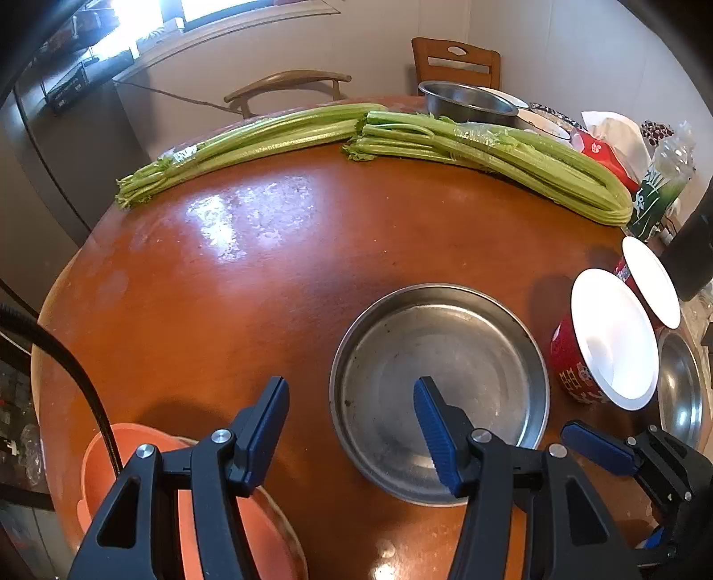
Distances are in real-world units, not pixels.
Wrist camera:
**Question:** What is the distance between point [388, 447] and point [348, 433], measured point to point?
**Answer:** 26 mm

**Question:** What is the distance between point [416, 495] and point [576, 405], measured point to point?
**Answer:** 142 mm

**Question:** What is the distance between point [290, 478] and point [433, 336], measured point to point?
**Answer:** 132 mm

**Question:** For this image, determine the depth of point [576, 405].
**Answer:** 148 mm

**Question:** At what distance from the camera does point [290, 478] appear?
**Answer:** 140 mm

